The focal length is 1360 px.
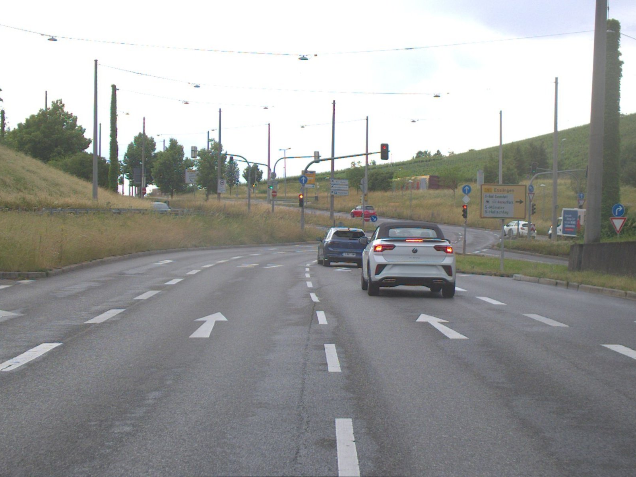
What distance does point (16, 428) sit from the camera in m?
9.44

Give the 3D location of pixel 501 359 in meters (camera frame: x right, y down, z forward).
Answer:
(1.91, 1.25, 14.16)

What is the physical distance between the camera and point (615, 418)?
33.3 feet

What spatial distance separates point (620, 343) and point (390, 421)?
707cm

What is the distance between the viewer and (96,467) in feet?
26.3

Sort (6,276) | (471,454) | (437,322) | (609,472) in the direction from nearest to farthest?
(609,472) → (471,454) → (437,322) → (6,276)

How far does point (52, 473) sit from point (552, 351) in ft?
27.5

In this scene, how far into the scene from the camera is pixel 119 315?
20165 millimetres

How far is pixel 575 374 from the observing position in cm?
1282

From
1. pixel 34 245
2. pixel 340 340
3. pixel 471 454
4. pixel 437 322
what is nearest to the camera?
pixel 471 454

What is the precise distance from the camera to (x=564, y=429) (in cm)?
947

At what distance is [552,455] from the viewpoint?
336 inches

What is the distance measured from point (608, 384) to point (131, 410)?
4376 mm

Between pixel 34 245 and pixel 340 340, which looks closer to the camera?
pixel 340 340

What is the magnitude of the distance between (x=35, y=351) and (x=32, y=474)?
7.22m

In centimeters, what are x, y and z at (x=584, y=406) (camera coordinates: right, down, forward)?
(209, 131, 1075)

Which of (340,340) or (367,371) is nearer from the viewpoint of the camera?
(367,371)

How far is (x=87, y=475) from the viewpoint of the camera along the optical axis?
25.2 ft

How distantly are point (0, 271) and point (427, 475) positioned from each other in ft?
83.4

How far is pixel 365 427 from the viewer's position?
9611 millimetres

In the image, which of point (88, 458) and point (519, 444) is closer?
point (88, 458)

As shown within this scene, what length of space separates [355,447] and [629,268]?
2822 cm

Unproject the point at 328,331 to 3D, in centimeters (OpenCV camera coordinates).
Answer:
(14, 118, 1747)
